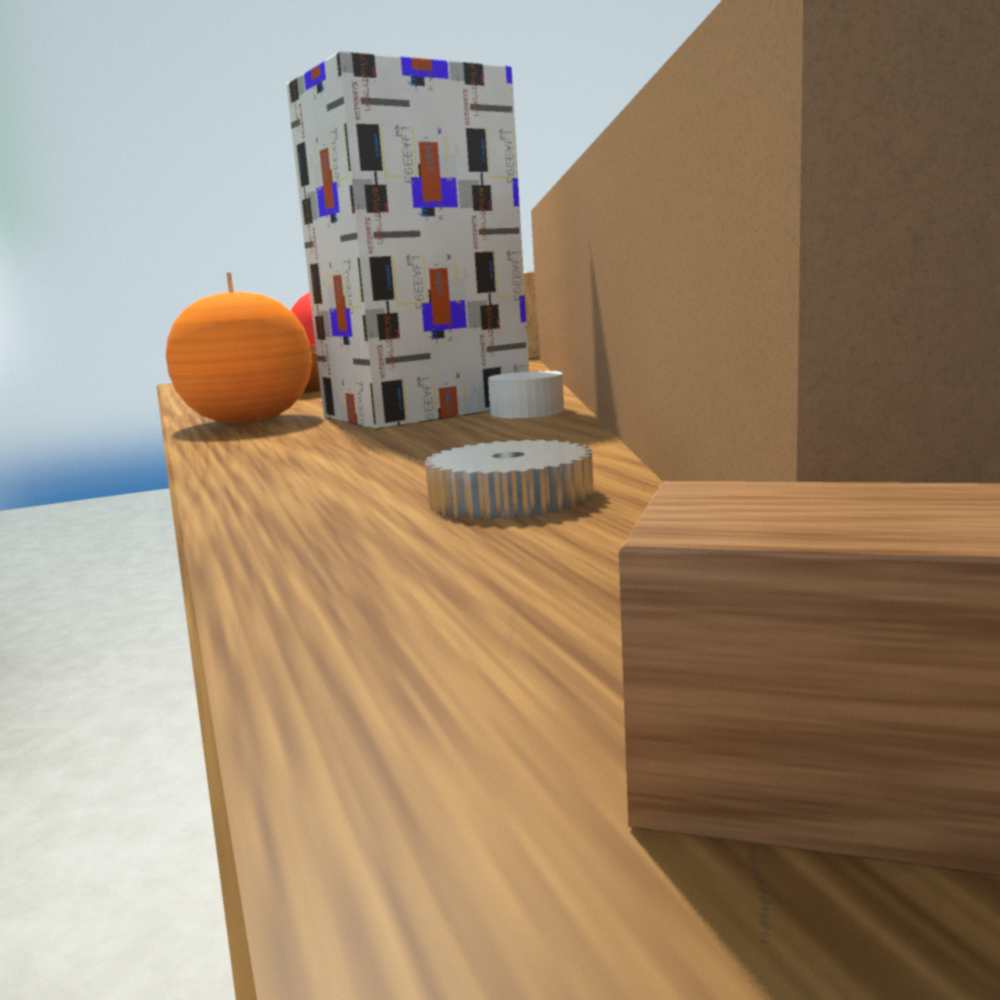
From the viewpoint of this photo, the box at pixel 410,234 is 16.7 inches away.
From the viewpoint of this photo, the gear at pixel 509,479 is 9.9 inches away.
From the viewpoint of this photo, pixel 622,846 is 4.1 inches away.
From the viewpoint of this photo, pixel 126,576 is 125.4 inches away.
From the viewpoint of this photo, the cap at pixel 526,394 is 17.1 inches away.
From the viewpoint of this photo, pixel 911,224 is 6.1 inches away.
